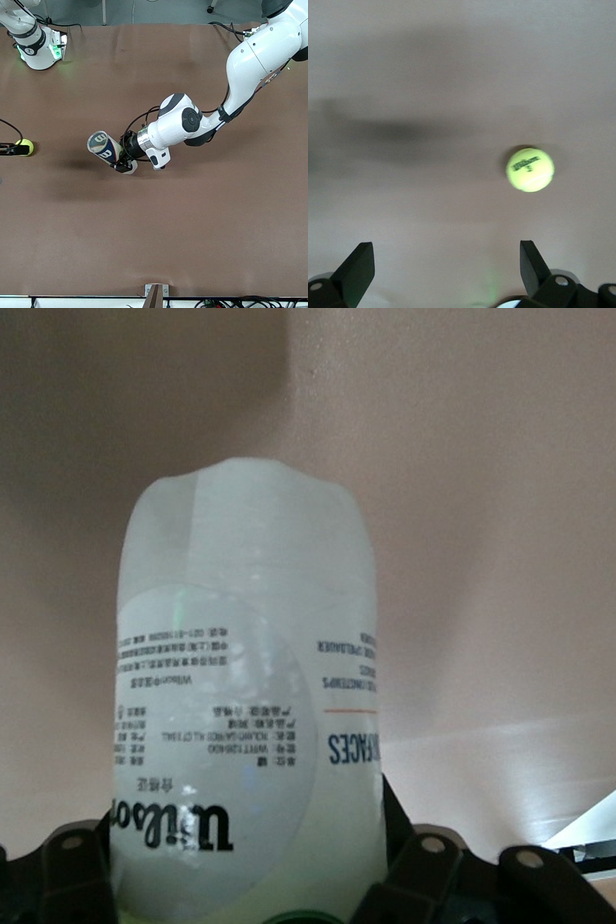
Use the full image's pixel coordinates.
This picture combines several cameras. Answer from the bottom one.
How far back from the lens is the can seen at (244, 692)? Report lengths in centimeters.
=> 10.2 cm
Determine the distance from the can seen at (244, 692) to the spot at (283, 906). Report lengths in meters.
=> 0.044 m
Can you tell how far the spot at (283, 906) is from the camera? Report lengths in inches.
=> 3.9 in
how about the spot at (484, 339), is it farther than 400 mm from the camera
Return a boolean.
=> False
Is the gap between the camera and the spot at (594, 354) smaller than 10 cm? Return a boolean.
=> False
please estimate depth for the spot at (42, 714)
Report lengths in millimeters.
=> 340 mm
